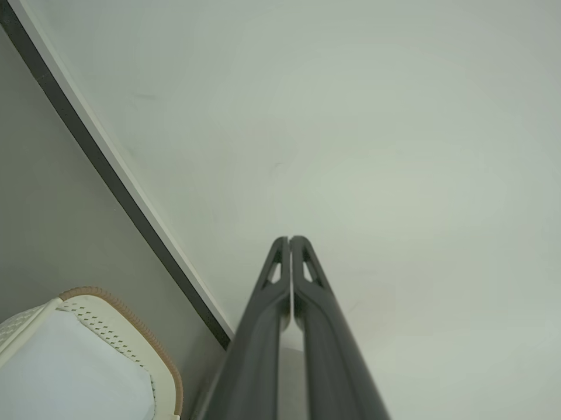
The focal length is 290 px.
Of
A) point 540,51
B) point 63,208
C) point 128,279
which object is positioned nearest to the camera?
point 540,51

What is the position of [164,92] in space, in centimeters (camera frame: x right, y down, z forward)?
(-21.8, -22.2, 54.5)

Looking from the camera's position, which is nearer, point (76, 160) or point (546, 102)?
point (546, 102)

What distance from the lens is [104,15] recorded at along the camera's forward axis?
0.49m

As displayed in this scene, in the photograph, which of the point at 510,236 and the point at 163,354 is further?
the point at 510,236

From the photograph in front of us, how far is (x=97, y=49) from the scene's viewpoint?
52.2 centimetres

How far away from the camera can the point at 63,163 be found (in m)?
0.57

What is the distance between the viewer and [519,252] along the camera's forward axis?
0.61m

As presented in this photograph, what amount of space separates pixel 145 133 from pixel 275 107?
0.27 meters

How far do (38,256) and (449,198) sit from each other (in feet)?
2.54

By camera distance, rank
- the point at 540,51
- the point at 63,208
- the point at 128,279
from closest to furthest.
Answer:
the point at 540,51
the point at 63,208
the point at 128,279

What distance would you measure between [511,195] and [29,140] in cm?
93.3

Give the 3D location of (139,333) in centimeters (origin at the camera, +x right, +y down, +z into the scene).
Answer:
(-23.3, 20.6, 46.3)

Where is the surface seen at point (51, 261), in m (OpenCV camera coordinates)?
(-0.406, 0.092, 0.495)

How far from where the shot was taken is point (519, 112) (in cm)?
49.0

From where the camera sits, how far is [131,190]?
2.122 ft

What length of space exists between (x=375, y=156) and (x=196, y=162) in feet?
1.20

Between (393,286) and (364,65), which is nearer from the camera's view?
(364,65)

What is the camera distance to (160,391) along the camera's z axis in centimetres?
49.7

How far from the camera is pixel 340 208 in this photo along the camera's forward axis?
0.62 metres

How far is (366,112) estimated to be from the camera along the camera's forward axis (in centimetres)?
52.2

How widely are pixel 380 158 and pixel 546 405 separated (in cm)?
105.7

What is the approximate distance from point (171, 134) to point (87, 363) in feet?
1.42
